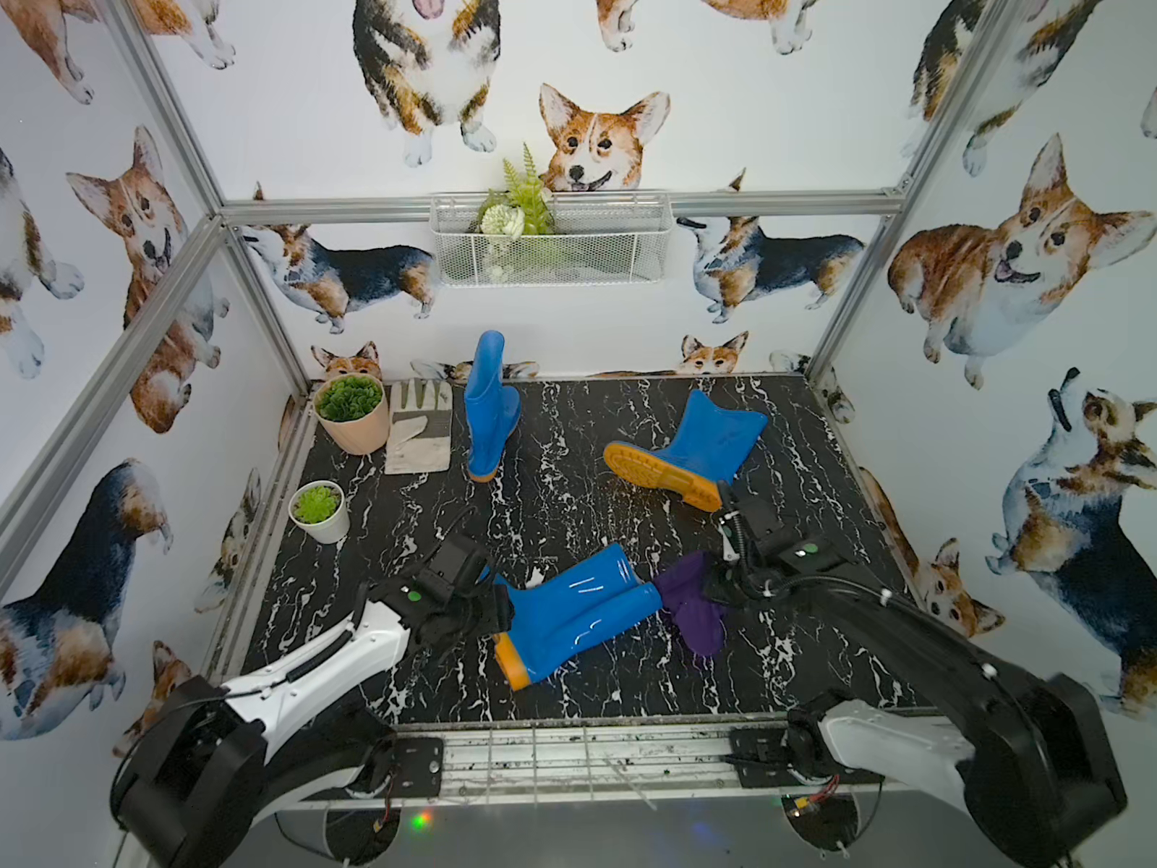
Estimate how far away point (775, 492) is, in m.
1.047
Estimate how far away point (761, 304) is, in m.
1.138
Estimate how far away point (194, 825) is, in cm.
40.2
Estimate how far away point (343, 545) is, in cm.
98.2
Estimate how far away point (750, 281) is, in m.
1.097
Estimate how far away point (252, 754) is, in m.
0.408
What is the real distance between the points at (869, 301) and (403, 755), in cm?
116.2
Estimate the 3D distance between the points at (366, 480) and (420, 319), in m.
0.357
